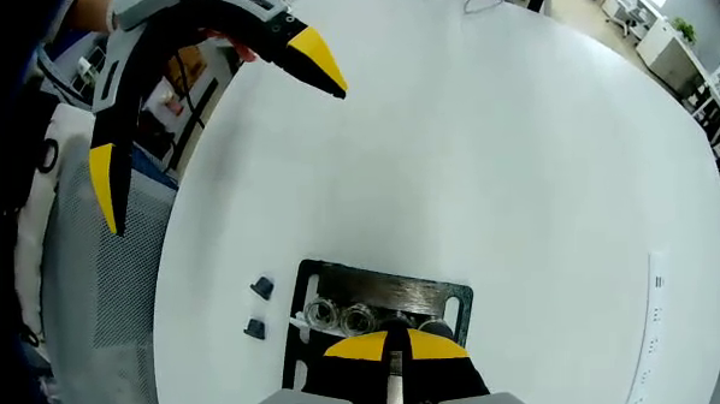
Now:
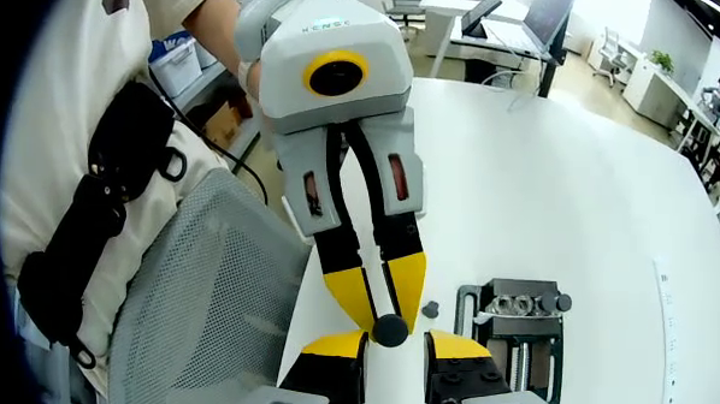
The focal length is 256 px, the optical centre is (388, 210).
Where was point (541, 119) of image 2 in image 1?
[512, 30]
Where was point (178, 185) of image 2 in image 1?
[53, 174]
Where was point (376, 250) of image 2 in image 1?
[222, 202]
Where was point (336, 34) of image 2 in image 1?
moved
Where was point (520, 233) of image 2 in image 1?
[424, 187]
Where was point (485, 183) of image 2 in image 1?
[388, 104]
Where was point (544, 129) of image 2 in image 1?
[514, 41]
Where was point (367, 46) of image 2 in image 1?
moved
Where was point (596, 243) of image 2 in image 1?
[564, 218]
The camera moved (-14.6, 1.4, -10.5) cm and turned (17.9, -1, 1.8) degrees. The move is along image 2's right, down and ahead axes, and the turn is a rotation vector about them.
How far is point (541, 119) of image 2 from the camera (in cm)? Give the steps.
Match in image 1: (512, 30)
Lens distortion: too large to triangulate
Estimated depth: about 46.9 cm
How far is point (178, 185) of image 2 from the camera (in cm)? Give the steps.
Match in image 1: (53, 174)
Lens distortion: too large to triangulate
Estimated depth: about 18.6 cm
